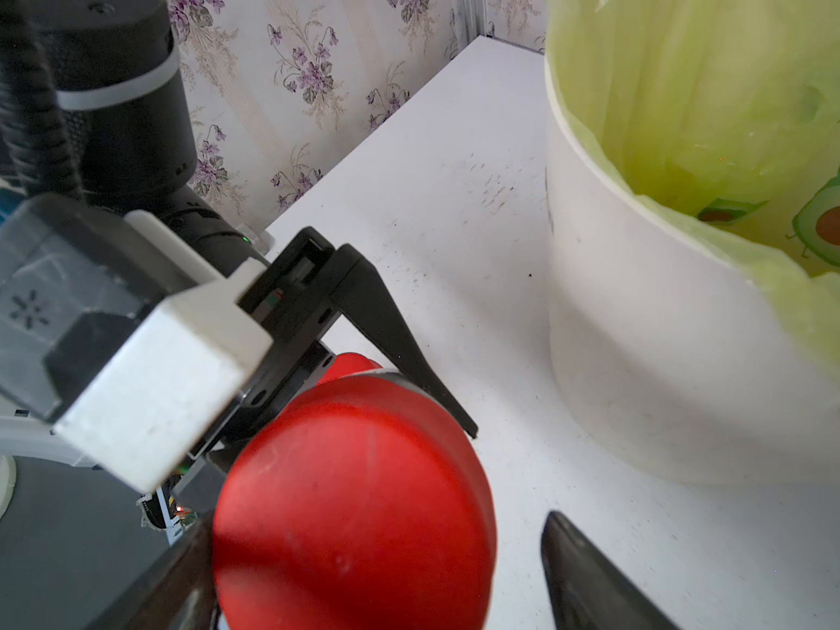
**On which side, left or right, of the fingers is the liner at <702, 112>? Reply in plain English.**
Right, I think.

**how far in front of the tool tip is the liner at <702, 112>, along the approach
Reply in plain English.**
Estimated 22.5 centimetres.

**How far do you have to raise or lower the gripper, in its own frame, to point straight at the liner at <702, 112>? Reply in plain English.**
You'd move 9.7 centimetres up.

